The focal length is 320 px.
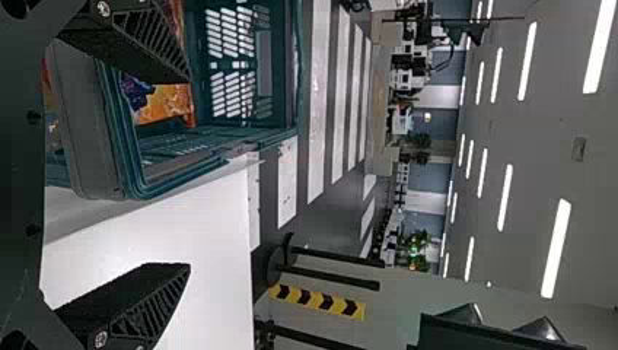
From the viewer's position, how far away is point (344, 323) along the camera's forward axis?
2489 mm

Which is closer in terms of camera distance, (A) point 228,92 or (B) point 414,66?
(A) point 228,92

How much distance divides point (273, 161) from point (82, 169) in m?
2.29

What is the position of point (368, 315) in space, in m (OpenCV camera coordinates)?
(0.452, 1.093, 2.417)

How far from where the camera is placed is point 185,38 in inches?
18.54

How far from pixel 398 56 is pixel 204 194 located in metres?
8.91

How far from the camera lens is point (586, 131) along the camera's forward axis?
322.7cm

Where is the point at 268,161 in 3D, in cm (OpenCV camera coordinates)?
(-30.5, -9.4, 240.9)

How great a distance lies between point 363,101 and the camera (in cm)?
589.7

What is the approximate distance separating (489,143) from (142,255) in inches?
334.89

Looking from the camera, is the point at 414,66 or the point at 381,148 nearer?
the point at 381,148

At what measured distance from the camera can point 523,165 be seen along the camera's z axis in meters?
4.99

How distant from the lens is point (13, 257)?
117mm

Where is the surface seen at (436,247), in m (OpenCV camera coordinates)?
(5.667, 3.281, 14.018)

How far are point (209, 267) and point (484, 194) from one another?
324.68 inches

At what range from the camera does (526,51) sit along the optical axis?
207.66 inches

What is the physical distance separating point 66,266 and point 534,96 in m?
6.05

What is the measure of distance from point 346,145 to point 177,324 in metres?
4.49

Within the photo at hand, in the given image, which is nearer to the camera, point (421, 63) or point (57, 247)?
point (57, 247)

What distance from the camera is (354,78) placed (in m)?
4.98

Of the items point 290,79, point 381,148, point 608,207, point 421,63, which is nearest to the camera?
point 290,79

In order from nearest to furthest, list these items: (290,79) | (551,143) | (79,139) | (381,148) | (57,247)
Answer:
(79,139), (57,247), (290,79), (551,143), (381,148)

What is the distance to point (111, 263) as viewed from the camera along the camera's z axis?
0.37m
